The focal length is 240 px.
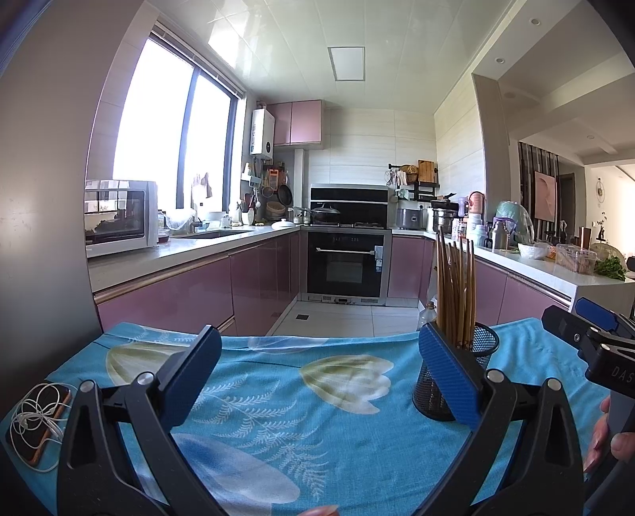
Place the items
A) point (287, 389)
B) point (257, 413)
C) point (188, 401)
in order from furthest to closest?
point (287, 389) → point (257, 413) → point (188, 401)

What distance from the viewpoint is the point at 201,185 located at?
136.3 centimetres

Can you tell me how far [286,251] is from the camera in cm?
215.5

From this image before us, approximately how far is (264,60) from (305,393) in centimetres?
237.9

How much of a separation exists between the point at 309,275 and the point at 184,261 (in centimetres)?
181.6

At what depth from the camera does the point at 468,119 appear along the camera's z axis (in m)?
1.604

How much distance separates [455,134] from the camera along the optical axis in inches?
77.31

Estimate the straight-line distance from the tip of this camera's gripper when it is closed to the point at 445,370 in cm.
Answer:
7.2

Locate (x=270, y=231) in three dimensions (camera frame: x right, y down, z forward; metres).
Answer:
(-0.340, -0.174, 1.648)

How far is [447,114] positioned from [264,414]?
2.904 metres

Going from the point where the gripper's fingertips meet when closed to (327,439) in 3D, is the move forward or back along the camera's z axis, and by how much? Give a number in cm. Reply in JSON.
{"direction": "forward", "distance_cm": 6.7}

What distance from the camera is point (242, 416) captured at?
0.220m

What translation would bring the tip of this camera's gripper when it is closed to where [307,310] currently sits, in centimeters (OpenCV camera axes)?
(-12.1, 49.3, 222.9)

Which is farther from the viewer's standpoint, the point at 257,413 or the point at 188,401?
the point at 257,413

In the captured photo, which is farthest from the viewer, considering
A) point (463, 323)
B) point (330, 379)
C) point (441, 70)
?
point (441, 70)

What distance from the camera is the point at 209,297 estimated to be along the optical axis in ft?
3.111

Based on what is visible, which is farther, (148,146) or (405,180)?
(405,180)

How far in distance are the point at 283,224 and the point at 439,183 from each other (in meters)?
1.919

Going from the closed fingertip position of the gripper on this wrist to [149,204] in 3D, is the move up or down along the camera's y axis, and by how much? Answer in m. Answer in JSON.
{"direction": "up", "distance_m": 0.221}

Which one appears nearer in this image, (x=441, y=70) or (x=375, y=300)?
(x=441, y=70)

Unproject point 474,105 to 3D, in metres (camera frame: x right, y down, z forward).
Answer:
(1.279, -1.248, 1.421)

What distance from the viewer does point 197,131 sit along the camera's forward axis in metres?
1.687

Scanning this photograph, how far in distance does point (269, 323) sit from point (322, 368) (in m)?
1.503

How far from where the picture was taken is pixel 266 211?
2809 mm

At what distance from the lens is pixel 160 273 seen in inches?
25.86

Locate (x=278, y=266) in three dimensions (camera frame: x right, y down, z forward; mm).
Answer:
(-325, 75, 1931)

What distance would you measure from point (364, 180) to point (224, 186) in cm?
161.2
